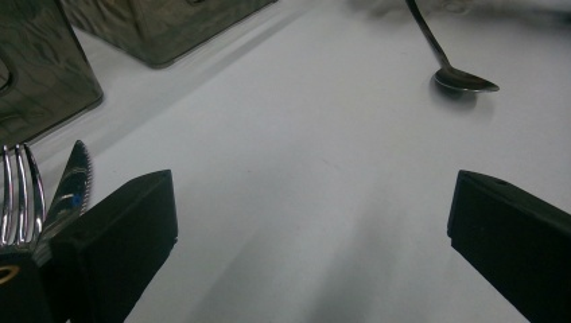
Q1. Give me the depth of the serrated knife at (72, 185).
A1. 5.4 inches

Q2. What's the camera's distance to the fork at (16, 195)?
A2. 5.2 inches

Q3. Please compute the straight-line distance between the serrated knife at (72, 185) and the fork at (16, 195).
A3. 0.9 inches

Q4. closer to camera: the spot at pixel (389, 172) or the spot at pixel (523, 221)?
A4. the spot at pixel (523, 221)

